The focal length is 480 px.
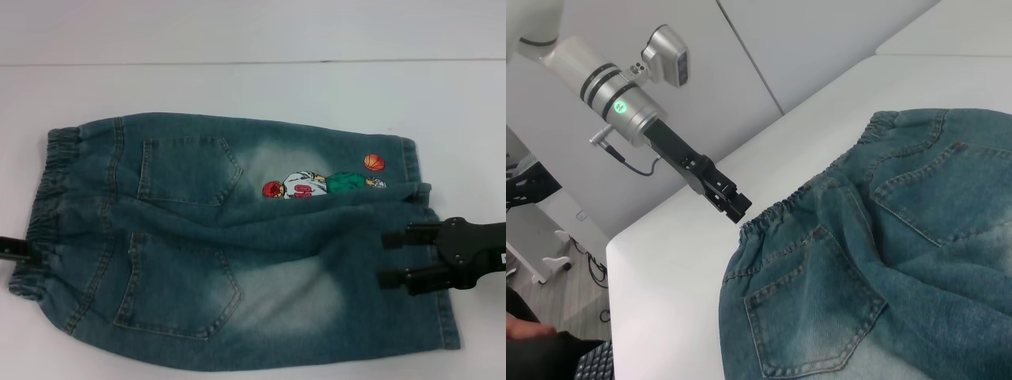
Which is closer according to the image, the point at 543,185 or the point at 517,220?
the point at 543,185

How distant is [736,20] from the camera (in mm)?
770

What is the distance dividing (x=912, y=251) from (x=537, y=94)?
23.41 inches

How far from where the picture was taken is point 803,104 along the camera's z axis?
2.810 ft

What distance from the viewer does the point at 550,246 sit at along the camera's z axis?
8.906 ft

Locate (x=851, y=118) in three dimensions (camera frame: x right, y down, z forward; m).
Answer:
(0.125, -0.105, 0.690)

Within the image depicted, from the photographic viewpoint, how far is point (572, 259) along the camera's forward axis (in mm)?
2601

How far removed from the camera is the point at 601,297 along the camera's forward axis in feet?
6.581

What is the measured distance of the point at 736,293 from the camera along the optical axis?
467 millimetres

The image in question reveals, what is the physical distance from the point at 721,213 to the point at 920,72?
347 mm

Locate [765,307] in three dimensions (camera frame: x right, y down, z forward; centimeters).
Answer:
(0.1, 10.4, 43.1)

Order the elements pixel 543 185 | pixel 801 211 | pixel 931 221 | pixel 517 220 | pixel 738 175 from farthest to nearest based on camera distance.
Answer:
pixel 517 220, pixel 543 185, pixel 738 175, pixel 801 211, pixel 931 221

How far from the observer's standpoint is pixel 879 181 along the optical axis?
0.465 m

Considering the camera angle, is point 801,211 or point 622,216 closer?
point 801,211

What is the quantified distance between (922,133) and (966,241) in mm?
166

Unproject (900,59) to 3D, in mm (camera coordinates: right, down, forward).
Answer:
(220, -211, 775)

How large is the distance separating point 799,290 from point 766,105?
0.482 m

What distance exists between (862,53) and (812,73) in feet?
0.338

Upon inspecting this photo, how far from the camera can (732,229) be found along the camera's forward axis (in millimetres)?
605

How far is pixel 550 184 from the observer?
1.445 metres

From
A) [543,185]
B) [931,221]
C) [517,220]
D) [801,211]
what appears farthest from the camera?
[517,220]

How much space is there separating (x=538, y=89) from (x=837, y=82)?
48.4 cm
